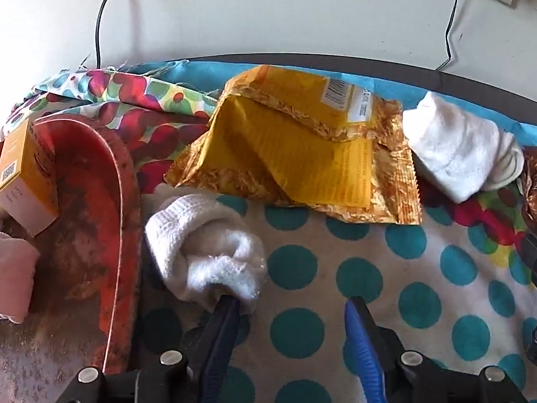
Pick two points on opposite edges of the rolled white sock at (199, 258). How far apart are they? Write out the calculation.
Real span ≈ 4.3 cm
Opposite edges: (184, 301), (220, 202)
Apparent span = √((220 - 184)² + (301 - 202)²) = 105 px
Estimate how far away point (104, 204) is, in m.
0.166
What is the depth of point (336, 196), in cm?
14.6
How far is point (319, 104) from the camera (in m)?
0.169
